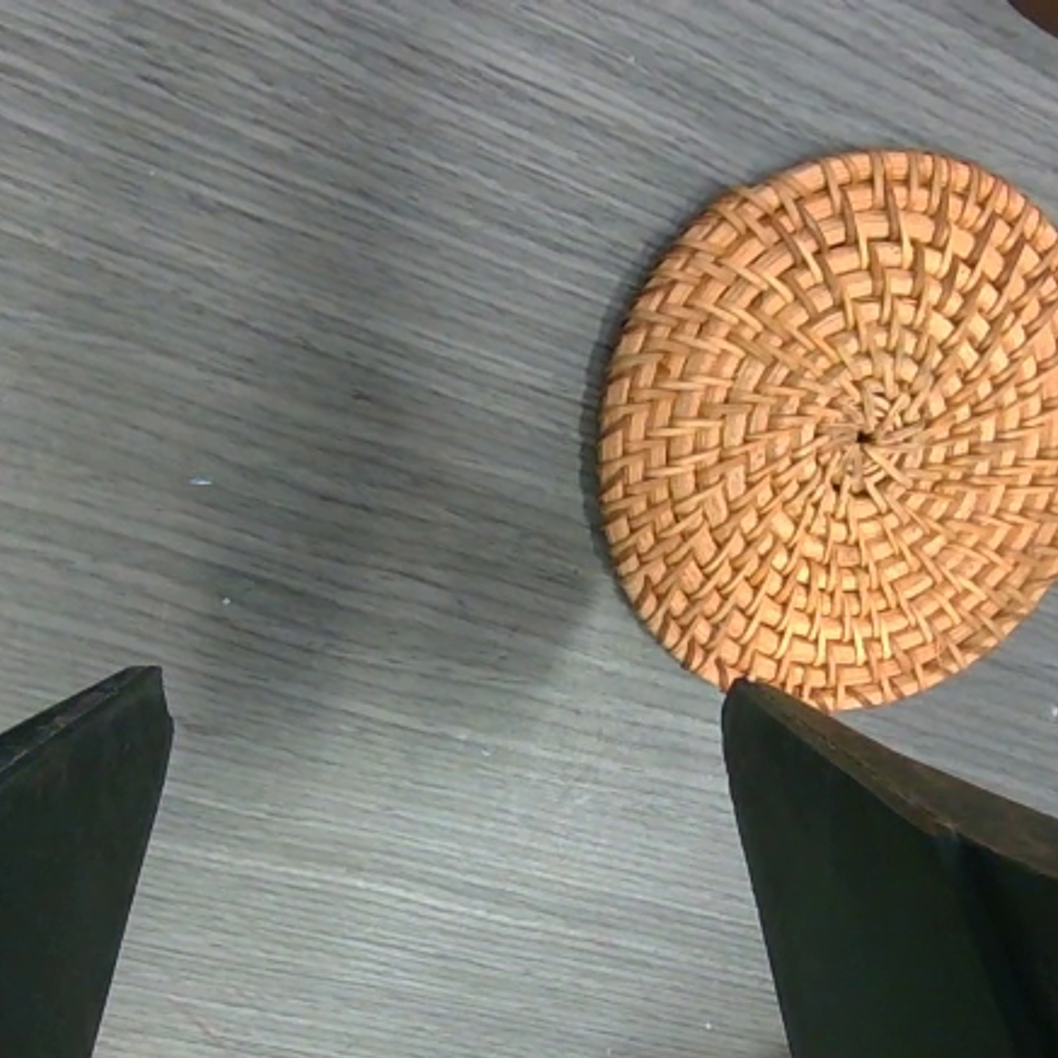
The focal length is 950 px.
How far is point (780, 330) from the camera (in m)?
0.17
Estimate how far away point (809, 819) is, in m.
0.11
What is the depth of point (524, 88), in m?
0.16
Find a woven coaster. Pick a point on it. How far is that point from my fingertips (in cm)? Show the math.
Where the fingertips would meet: at (444, 692), depth ≈ 14.9 cm
Woven coaster: at (858, 400), depth ≈ 17.7 cm
Forward = object depth - fingertip depth = 17.7 - 14.9 = 2.8 cm
Right of the fingertips ≈ 7.7 cm
Down from the fingertips ≈ -5.1 cm
Straight-line distance = √(forward² + right² + down²) = √(2.8² + 7.7² + (-5.1)²) = 9.7 cm
